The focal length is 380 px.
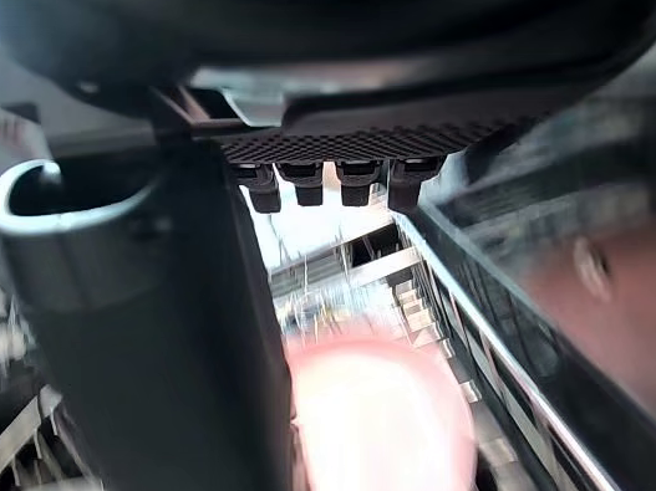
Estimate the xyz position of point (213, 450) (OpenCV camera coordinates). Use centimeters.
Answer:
(-1.9, 3.4, 6.1)

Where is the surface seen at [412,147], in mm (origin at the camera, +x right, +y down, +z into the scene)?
(18, -21, 81)

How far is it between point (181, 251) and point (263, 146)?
0.029 meters

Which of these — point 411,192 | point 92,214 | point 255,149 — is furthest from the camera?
point 411,192

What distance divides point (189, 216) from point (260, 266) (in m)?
0.019

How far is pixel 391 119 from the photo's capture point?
0.207ft

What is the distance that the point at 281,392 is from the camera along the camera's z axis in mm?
70

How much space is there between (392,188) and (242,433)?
97mm

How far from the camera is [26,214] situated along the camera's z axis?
0.161 feet

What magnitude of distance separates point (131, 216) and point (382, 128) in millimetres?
43

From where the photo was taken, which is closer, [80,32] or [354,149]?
[80,32]

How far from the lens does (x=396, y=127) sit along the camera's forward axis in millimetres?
67

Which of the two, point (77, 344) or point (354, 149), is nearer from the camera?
point (77, 344)

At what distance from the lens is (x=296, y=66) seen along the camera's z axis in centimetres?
5.1

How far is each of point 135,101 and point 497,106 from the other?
0.165 ft

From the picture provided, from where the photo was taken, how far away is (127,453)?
59 mm

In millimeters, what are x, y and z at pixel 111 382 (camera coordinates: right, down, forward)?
(-31, 19, 52)

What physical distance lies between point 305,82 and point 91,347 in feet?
0.150

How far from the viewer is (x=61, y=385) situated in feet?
0.172

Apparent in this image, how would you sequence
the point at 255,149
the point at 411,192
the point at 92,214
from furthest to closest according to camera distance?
the point at 411,192
the point at 255,149
the point at 92,214

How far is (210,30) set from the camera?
0.045m

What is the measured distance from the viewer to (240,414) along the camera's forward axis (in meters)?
0.061
